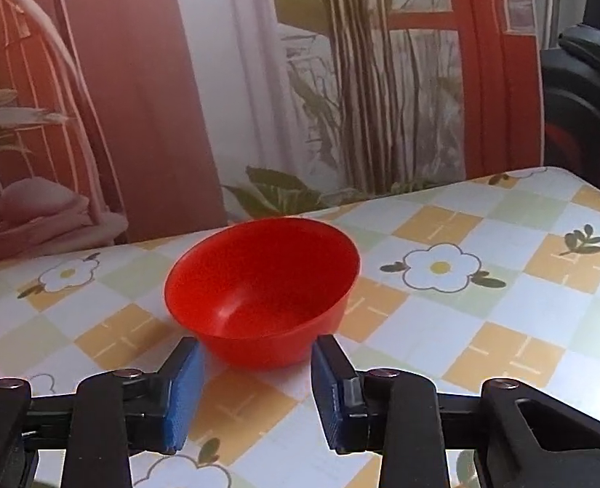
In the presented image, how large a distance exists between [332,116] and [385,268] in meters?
0.244

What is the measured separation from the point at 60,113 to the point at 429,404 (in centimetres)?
53.2

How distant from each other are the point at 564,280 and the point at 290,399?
205 millimetres

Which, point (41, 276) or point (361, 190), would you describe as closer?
point (41, 276)

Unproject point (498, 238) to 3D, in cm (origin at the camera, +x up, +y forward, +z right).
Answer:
(0.3, 40.0, 15.3)

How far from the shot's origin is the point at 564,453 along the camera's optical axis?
0.066 meters

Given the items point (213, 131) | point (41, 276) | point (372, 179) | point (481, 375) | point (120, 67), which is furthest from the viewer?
point (372, 179)

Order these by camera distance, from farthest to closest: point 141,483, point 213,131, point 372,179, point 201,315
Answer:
point 372,179
point 213,131
point 201,315
point 141,483

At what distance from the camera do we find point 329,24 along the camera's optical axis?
0.529 metres

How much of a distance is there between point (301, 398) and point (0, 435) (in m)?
0.246

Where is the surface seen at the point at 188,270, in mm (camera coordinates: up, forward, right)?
(-18, 347, -72)

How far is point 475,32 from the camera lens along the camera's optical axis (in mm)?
548

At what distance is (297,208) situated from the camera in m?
0.621

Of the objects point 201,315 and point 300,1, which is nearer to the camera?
point 201,315

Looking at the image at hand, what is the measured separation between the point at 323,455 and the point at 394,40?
43.5 cm

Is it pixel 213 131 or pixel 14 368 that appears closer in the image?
pixel 14 368

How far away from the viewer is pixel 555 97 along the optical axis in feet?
2.261

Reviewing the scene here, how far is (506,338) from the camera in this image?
0.315 meters

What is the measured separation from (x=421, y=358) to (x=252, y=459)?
116 millimetres

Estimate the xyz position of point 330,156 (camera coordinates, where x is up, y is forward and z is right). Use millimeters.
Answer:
(98, 605, 35)

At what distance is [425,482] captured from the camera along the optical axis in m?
0.064

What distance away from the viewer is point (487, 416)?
0.086 meters

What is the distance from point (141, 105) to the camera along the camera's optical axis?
0.535 m
